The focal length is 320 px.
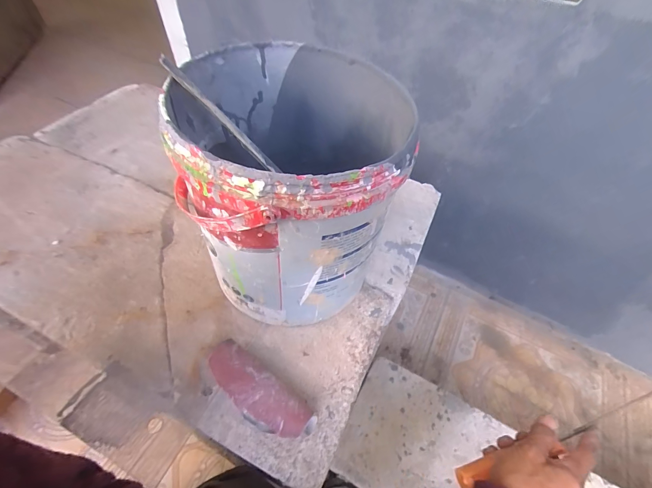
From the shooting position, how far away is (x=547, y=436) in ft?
1.167

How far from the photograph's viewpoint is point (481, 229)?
680mm

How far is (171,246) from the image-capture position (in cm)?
37.2

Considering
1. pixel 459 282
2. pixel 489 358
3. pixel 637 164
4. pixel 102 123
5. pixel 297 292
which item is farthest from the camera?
pixel 459 282

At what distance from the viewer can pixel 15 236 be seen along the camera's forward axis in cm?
36.7

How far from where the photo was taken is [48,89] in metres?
1.212

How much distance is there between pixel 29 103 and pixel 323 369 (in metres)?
1.502

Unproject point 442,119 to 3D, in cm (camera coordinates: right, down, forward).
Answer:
(21.0, -22.4, 57.6)

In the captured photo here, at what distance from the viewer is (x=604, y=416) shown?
667 millimetres

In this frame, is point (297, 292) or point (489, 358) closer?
point (297, 292)

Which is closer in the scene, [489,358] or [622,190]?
[622,190]

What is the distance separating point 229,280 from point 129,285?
13.3cm

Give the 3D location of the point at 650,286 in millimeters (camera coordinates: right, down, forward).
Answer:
(592, 78, 585)

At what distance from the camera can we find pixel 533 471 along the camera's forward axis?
1.053 feet

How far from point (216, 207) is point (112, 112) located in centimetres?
49.1

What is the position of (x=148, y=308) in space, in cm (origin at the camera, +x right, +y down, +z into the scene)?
(-18.0, 6.6, 32.5)

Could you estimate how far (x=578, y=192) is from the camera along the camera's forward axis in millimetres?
532

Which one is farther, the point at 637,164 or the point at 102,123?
the point at 102,123

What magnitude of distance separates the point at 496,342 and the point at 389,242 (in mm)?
523

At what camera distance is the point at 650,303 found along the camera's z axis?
0.609 meters

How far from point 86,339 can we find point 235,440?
6.87 inches

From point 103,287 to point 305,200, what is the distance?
0.919 ft

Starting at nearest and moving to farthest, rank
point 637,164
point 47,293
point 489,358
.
point 47,293 < point 637,164 < point 489,358
